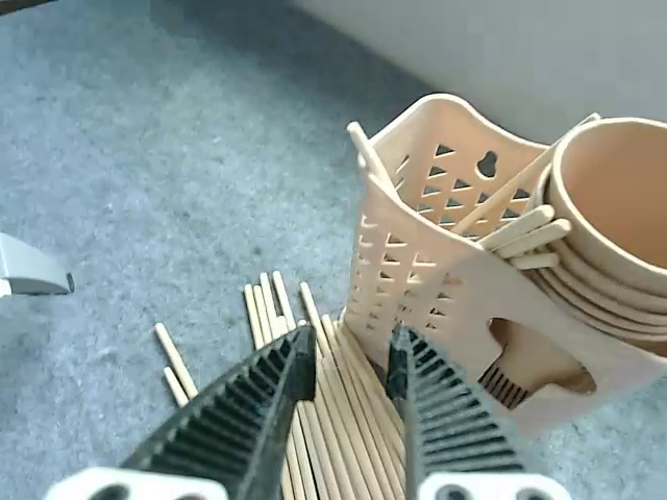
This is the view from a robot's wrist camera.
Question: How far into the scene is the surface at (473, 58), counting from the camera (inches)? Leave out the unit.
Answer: 18.0

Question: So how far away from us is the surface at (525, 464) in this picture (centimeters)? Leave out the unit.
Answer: 8.0

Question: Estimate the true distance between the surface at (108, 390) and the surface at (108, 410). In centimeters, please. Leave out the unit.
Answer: 1.3

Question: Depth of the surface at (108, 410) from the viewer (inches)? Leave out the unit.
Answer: 11.2

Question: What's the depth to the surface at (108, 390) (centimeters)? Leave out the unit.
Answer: 29.2

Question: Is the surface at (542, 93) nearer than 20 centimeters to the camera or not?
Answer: No

